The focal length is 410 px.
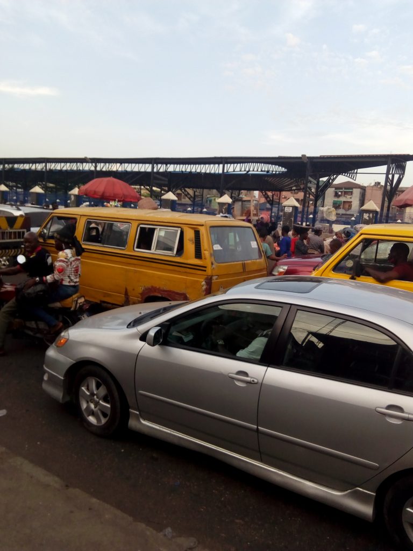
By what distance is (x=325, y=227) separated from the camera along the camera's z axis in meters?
22.7

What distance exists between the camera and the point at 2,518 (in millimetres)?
2643

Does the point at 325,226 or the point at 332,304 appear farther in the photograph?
the point at 325,226

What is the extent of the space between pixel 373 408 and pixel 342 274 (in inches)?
116

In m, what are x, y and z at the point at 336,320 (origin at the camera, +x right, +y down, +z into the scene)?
(0.87, 0.30, 2.74)

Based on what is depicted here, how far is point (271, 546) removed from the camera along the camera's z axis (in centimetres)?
254

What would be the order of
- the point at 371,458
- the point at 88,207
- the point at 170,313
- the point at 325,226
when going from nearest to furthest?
the point at 371,458 → the point at 170,313 → the point at 88,207 → the point at 325,226

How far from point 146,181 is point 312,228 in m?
21.3

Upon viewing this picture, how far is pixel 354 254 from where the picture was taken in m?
5.14

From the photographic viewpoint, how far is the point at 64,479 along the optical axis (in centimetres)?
305

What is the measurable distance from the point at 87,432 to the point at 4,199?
35197 mm

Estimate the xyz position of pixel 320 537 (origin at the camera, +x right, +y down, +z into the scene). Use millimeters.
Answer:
(729, 1677, 2625)

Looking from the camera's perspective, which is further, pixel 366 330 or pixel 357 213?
pixel 357 213

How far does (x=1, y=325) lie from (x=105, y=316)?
6.64 feet

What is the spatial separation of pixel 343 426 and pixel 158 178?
97.2ft

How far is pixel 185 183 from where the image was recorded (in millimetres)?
30906

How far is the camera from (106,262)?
6664 mm

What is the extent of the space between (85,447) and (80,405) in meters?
0.39

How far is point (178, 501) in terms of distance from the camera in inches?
114

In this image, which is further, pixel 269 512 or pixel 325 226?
pixel 325 226

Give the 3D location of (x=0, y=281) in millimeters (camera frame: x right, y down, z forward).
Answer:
(-2978, 89, 5914)

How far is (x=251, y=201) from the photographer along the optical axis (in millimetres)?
18922

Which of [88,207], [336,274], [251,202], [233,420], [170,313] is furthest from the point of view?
[251,202]
